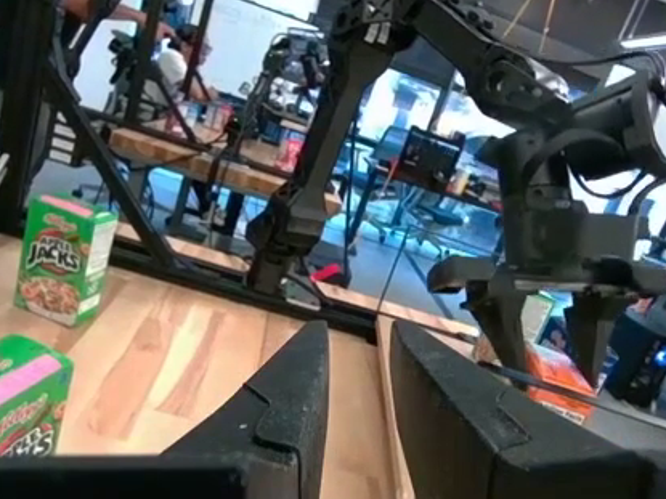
Is pixel (661,24) less than 2000 millimeters out from the lens? (Y/N)

N.

pixel (26,55) further than 300 millimeters from cam
(Y/N)

Y.

Please tell me the depth of pixel (228,339) as seen from the camera. Reply in plain English.

Measured from the camera, pixel (228,339) is 627 millimeters away.

How much larger is the depth of pixel (239,34) than that of pixel (177,344)? Reply in plain English.

Relative to the camera, pixel (239,34) is deeper than pixel (177,344) by 3445 millimeters.

Find the depth of pixel (361,328). Reply in plain English.

The camera is separated from pixel (361,328) by 760 millimeters.

